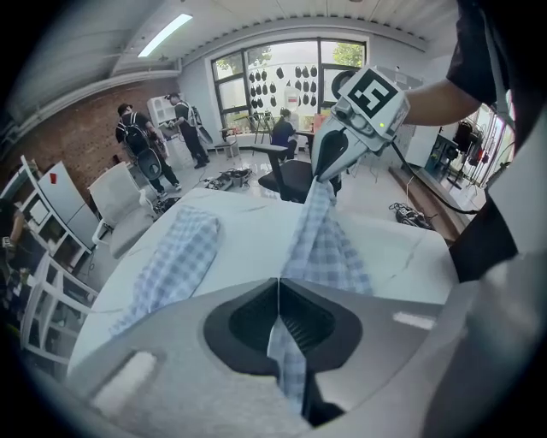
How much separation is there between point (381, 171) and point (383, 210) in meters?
1.28

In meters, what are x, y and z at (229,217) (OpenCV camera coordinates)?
(-0.098, 0.007, 0.262)

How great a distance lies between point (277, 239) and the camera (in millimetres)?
218

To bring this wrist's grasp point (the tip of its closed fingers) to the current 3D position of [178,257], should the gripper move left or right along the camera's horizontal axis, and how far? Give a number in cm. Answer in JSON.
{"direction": "left", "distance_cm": 15.6}

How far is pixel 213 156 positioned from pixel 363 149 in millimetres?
3726

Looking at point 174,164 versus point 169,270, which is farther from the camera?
point 174,164

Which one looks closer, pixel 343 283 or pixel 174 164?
pixel 343 283

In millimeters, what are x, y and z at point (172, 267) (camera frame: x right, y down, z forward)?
(-154, 79, 153)

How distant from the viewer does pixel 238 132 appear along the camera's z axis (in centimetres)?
313.8

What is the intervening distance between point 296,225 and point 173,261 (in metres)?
0.21

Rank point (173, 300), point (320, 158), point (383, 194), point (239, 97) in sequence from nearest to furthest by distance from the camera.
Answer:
point (173, 300)
point (320, 158)
point (383, 194)
point (239, 97)

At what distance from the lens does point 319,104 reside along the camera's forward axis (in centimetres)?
229.5

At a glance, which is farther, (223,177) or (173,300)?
(223,177)

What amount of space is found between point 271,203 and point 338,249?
0.17 meters

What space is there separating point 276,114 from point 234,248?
347.9 cm

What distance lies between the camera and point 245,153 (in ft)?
9.76

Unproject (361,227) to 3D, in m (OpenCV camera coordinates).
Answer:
(0.163, 0.026, 0.219)

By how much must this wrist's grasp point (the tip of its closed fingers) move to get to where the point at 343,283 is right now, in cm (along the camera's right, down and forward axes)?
(8.1, 3.8, 3.8)

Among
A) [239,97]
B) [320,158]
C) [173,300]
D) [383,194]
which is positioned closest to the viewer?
[173,300]

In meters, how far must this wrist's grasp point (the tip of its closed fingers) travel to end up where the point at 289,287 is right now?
0.02

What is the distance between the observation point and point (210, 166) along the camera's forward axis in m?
2.56

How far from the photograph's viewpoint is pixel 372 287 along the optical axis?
0.14m

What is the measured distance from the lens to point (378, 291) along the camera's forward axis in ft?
0.45

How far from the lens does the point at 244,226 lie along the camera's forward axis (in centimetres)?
24.3

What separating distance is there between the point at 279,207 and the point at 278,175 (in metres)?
0.56

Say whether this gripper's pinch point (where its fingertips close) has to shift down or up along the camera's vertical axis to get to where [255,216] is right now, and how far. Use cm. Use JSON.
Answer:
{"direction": "up", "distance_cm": 4.8}

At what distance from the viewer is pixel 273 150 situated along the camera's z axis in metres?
0.66
